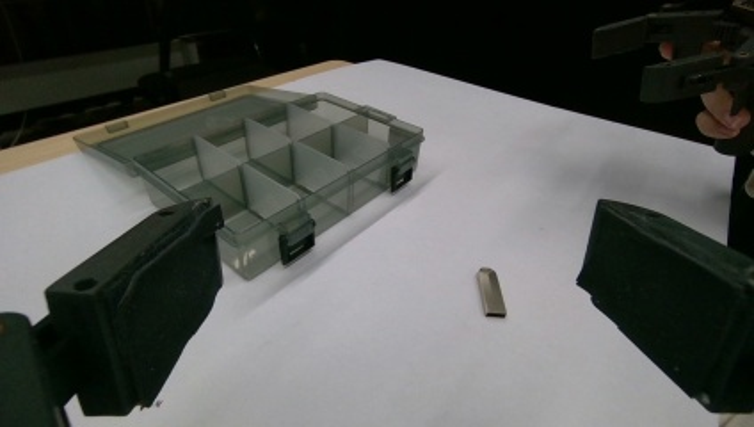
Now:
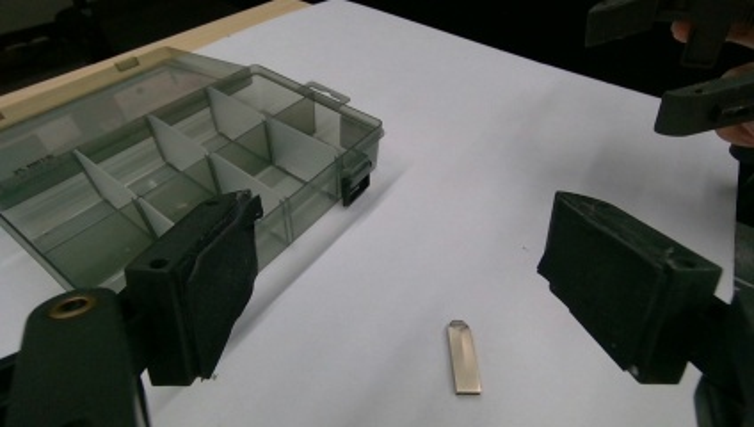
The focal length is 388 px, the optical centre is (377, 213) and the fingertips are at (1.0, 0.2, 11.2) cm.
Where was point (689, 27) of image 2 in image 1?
[672, 47]
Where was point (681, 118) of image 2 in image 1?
[657, 87]
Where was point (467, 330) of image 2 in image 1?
[494, 274]
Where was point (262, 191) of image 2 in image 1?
[333, 166]
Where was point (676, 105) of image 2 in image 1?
[652, 76]
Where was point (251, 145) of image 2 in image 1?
[317, 144]
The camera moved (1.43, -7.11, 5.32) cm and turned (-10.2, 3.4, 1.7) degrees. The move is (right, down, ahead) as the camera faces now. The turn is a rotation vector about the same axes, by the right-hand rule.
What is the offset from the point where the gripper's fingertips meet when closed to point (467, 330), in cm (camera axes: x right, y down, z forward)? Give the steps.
Match in image 1: (494, 274)
Lens distortion: small
With the camera's turn undone = (494, 274) rotated by (10.2, -3.4, -1.7) degrees = (469, 201)
Parallax in y = 201 - 330 = -129 px
Pixels from centre = 201 - 213 = -12 px
Depth = (focal length × move down - pixels from centre × move ahead) / parallax = (388 × (-7.11) - (-12) × 5.32) / (-129) = (-2758.68 - (-63.84)) / (-129) = -2694.84 / (-129) = 20.9 cm
Right of the camera = (x - centre x) × depth / focal length = (467 - 377) × 20.9 / 388 = 4.8 cm
Down from the camera = (y - centre y) × depth / focal length = (330 - 213) × 20.9 / 388 = 6.3 cm
From the fingertips = (right, down, depth) - fingertips = (4.8, 6.3, 20.9) - (1.0, 0.2, 11.2) = (3.8, 6.1, 9.7) cm
If I closed now, would that point be between the fingertips? no
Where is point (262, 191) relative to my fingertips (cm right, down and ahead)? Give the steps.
Match in image 1: (333, 166)
Lens distortion: small
With the camera's turn undone = (333, 166) rotated by (10.2, -3.4, -1.7) degrees = (305, 95)
Parallax in y = 95 - 191 = -96 px
Pixels from centre = 95 - 213 = -118 px
Depth = (focal length × move down - pixels from centre × move ahead) / parallax = (388 × (-7.11) - (-118) × 5.32) / (-96) = (-2758.68 - (-627.76)) / (-96) = -2130.92 / (-96) = 22.2 cm
Right of the camera = (x - centre x) × depth / focal length = (262 - 377) × 22.2 / 388 = -6.6 cm
Down from the camera = (y - centre y) × depth / focal length = (191 - 213) × 22.2 / 388 = -1.3 cm
From the fingertips = (right, down, depth) - fingertips = (-6.6, -1.3, 22.2) - (1.0, 0.2, 11.2) = (-7.6, -1.5, 11.0) cm
If I closed now, would that point be between the fingertips? no
